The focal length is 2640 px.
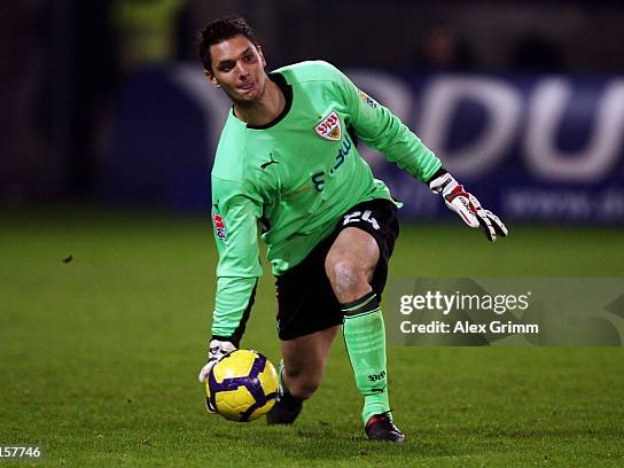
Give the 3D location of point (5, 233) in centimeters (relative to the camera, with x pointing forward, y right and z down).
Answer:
(3261, -379, -1)

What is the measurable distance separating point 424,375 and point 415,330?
8.43ft

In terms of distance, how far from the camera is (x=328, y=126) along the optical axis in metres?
12.6

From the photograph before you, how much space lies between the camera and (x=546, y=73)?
34.1m

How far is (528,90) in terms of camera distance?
111ft

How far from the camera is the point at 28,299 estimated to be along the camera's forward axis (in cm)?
2271

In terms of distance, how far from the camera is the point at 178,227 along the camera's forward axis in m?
33.7

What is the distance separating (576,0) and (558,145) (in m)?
13.0

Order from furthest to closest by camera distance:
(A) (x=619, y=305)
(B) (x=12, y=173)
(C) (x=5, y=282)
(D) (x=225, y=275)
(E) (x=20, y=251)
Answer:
1. (B) (x=12, y=173)
2. (E) (x=20, y=251)
3. (C) (x=5, y=282)
4. (A) (x=619, y=305)
5. (D) (x=225, y=275)

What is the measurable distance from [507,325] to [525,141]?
1969 cm

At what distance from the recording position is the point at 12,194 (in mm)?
42271

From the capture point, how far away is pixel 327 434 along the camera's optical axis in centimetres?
1312

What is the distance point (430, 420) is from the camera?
1372cm

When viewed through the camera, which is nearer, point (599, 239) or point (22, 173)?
point (599, 239)

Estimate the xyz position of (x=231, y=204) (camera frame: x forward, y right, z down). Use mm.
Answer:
(12158, -373, -135)

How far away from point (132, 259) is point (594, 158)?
769cm

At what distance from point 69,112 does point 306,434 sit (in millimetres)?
31935

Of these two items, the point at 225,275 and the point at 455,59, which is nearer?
the point at 225,275

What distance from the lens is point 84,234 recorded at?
3232 centimetres

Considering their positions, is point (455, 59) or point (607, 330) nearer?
point (607, 330)

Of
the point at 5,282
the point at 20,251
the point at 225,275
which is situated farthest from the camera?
the point at 20,251

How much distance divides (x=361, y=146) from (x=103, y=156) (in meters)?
13.9

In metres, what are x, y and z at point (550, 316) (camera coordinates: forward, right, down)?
(14.13, 1.28, 0.44)
